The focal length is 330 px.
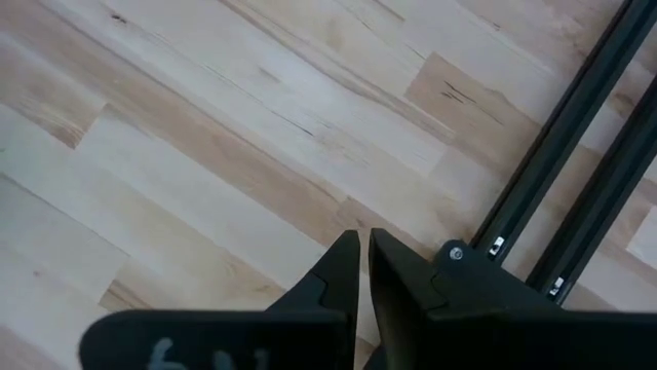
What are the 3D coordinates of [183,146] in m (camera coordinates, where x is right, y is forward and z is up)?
(-0.114, 0.255, 0.032)

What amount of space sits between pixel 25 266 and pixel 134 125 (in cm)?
13.5

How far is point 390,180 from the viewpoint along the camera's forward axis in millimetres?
259

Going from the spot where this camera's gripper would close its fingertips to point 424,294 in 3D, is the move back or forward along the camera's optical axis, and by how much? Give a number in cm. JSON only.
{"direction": "back", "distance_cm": 4.5}

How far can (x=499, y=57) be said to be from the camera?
263 mm

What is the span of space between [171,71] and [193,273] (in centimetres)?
15.6

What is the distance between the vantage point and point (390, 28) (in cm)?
26.1

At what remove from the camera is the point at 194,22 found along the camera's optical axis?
25.6 cm

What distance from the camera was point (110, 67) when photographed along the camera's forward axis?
0.833 ft

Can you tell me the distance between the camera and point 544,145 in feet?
0.812

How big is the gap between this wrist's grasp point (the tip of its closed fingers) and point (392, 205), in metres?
0.154

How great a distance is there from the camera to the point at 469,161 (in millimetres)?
261

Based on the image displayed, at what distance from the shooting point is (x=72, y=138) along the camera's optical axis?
0.828 feet

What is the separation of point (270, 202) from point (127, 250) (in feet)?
0.376

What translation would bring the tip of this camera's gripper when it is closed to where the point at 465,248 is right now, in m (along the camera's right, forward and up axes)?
(0.084, 0.126, -0.024)

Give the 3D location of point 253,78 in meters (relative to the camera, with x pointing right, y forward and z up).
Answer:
(-0.061, 0.257, 0.084)

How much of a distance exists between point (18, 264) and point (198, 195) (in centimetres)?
14.5

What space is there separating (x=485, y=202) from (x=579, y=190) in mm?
77

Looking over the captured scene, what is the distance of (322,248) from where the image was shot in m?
0.257

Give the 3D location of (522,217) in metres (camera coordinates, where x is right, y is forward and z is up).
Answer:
(0.139, 0.243, -0.021)

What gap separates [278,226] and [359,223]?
6.2 centimetres

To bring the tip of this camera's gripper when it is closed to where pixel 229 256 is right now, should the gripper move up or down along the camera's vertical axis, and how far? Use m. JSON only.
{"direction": "down", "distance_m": 0.034}
